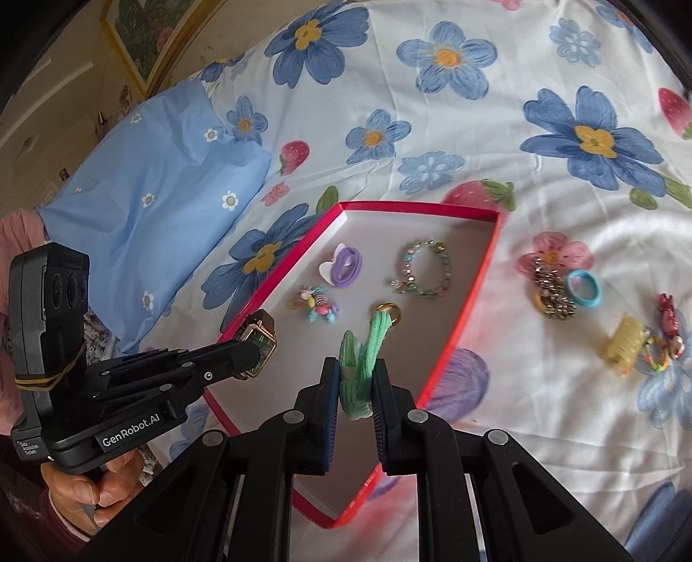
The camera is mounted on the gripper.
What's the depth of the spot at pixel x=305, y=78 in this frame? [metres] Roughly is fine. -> 0.43 metres
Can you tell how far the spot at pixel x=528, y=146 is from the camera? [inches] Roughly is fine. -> 12 inches
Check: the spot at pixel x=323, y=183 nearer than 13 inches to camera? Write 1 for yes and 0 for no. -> 0
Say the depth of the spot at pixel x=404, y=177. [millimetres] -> 401 millimetres
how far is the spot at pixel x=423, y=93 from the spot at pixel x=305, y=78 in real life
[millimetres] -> 262 millimetres
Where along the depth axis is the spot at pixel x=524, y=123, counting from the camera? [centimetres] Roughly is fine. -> 31 centimetres
